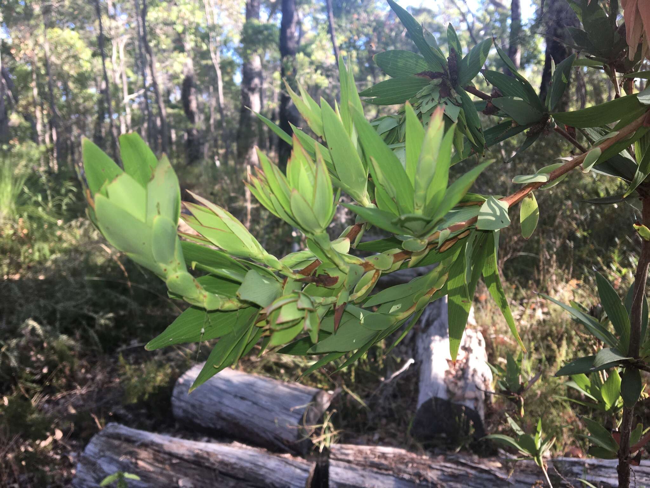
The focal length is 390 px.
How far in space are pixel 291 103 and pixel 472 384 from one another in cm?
571

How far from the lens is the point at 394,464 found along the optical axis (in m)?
1.78

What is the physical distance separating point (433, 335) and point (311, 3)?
19.2m

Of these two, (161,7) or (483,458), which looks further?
(161,7)

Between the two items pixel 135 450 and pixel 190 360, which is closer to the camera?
pixel 135 450

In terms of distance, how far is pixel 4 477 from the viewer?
240 centimetres

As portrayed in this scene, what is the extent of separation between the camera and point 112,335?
3650 millimetres

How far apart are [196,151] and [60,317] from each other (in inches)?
342

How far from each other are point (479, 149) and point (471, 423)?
2220 mm

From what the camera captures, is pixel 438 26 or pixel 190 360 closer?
pixel 190 360

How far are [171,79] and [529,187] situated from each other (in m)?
21.1

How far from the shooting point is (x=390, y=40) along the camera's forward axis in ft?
31.7

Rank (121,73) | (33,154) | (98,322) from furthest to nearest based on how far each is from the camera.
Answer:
(121,73) > (33,154) > (98,322)

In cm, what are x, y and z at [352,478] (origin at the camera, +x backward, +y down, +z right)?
(-178, 106, 12)

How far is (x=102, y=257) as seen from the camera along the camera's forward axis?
4535 millimetres

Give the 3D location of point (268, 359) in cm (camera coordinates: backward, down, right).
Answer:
(-318, 93, -46)

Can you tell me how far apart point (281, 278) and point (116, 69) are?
18.3 metres

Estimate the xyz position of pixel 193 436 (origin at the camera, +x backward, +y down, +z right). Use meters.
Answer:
(-2.77, 1.35, -0.92)

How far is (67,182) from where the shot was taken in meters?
6.40

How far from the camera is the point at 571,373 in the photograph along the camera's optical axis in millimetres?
559

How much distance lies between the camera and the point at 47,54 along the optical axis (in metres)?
11.4

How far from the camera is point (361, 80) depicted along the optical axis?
48.2 feet

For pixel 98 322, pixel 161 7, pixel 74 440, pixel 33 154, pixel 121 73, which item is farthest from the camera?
pixel 121 73
